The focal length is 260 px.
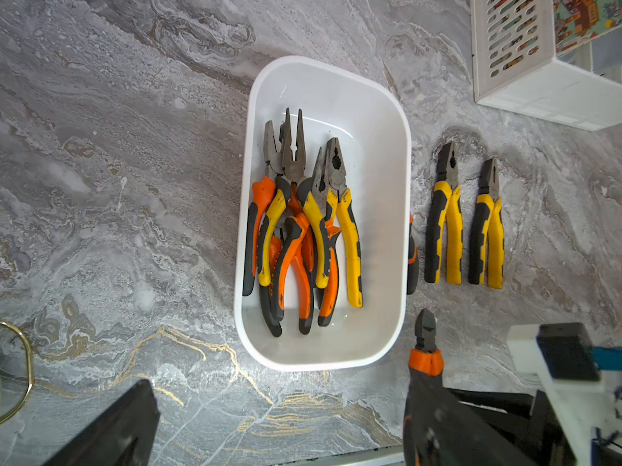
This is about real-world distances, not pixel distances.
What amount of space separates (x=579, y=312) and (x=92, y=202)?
2.395ft

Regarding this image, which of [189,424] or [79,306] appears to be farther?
[189,424]

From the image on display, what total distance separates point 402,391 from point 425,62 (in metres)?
0.402

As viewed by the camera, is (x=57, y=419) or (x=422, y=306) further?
(x=422, y=306)

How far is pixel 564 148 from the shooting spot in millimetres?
508

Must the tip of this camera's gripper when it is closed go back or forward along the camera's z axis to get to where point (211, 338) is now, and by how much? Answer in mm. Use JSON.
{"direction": "forward", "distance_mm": 145}

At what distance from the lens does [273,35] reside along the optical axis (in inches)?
11.12

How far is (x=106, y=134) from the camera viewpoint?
0.210 m

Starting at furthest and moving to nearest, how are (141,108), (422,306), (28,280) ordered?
(422,306) > (141,108) > (28,280)

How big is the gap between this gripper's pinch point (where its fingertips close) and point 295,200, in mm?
173

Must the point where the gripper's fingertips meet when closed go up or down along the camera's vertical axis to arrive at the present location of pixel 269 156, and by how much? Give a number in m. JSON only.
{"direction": "up", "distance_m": 0.121}

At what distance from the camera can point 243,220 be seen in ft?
0.627

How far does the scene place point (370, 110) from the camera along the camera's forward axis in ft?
0.905

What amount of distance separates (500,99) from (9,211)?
0.574 meters

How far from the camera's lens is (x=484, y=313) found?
0.402 metres

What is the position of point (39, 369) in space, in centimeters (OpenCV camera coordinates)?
(-21.4, 10.1, 18.0)

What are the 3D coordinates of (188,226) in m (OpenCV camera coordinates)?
(-0.116, -0.005, 0.235)

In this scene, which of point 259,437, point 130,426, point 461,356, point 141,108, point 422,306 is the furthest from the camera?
point 461,356

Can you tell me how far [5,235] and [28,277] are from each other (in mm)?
35

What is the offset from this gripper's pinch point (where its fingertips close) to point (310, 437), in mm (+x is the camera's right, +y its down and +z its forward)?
(9, 152, 183)

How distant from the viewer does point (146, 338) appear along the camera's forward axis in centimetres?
21.4

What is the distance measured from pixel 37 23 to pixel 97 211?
0.150 m

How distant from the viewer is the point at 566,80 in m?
0.373

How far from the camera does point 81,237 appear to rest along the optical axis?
198 mm

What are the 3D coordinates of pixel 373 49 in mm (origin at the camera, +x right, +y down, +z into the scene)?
(75, -213, 339)

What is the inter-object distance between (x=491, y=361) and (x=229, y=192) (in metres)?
0.425
